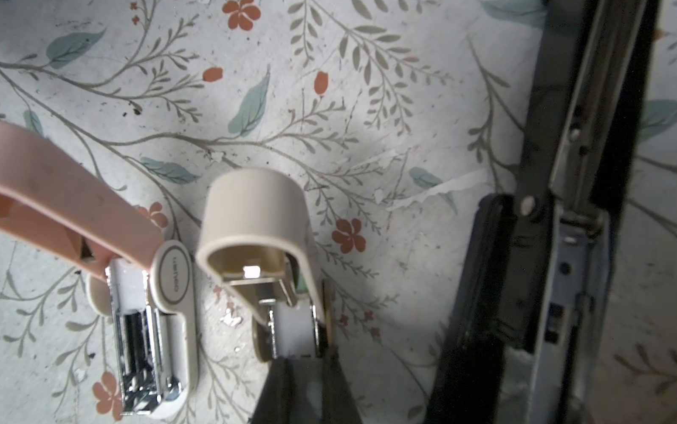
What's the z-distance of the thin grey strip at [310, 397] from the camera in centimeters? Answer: 8.6
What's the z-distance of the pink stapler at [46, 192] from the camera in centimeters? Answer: 5.9
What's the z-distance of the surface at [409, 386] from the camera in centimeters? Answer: 11.7
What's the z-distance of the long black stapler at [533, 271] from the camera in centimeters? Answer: 9.3
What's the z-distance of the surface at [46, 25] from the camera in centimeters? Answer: 12.4
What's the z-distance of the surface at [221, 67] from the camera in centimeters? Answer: 12.3
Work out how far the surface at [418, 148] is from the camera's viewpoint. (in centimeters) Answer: 12.2
